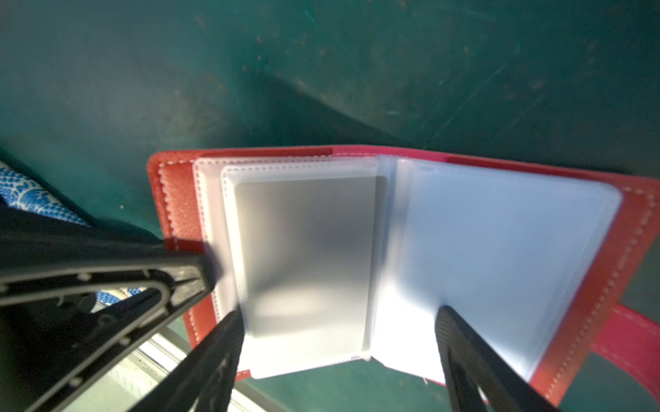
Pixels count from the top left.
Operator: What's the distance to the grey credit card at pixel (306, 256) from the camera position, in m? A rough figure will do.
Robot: 0.09 metres
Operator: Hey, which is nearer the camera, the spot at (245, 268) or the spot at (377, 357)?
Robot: The spot at (245, 268)
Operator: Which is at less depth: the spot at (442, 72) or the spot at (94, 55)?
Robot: The spot at (442, 72)
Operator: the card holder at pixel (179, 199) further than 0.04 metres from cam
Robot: Yes
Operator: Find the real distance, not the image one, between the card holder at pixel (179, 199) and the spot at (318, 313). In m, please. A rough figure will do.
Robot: 0.07 metres
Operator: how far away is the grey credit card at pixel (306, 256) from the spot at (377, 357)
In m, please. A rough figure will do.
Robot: 0.06 metres
